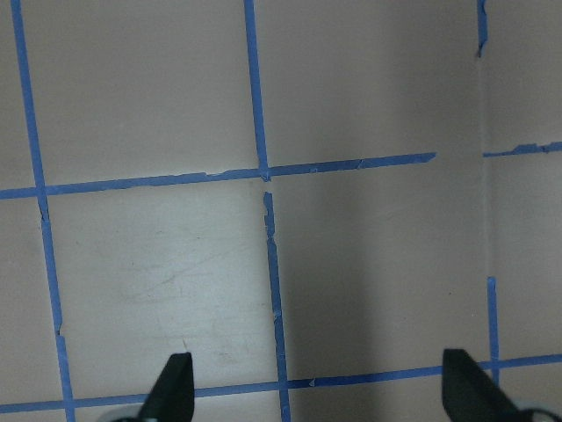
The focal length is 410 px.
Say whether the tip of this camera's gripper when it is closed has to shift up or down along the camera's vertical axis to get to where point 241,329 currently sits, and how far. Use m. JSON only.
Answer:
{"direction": "down", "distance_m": 0.072}

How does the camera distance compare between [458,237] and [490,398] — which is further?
[458,237]

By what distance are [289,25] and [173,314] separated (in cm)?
33.3

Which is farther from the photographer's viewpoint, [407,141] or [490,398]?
[407,141]

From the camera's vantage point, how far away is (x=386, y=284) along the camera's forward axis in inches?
17.78

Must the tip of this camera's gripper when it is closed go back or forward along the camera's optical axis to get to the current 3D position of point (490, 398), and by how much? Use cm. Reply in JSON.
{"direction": "back", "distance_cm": 4.9}

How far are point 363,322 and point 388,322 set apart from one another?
2.9 centimetres

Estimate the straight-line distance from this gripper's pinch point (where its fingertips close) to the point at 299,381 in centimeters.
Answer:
32.7

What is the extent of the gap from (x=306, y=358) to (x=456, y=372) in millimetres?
344

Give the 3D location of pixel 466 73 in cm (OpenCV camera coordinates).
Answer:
(19.5, -14.8, 43.3)

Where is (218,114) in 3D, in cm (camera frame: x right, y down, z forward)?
(-6.9, -10.4, 43.2)

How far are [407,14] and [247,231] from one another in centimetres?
28.5

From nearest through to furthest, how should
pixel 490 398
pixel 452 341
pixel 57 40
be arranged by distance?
pixel 490 398, pixel 57 40, pixel 452 341

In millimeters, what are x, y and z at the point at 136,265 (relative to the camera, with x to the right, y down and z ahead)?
(-160, 58, 444)

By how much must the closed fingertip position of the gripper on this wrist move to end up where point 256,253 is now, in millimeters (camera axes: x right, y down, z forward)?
(-42, -13, 285)

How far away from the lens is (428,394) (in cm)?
46.4

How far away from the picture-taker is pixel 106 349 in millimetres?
452

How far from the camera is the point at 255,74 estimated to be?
0.429 m

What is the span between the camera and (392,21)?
427mm

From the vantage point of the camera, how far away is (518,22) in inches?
16.90

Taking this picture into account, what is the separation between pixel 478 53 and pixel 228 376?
44.4 cm

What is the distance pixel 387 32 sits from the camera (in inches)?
16.83

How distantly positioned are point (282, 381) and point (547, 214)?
34.9cm

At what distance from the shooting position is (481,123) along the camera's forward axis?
1.438 ft

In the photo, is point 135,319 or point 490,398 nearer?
point 490,398

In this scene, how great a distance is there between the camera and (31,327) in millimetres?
448

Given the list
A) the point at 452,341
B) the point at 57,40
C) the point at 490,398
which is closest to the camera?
the point at 490,398
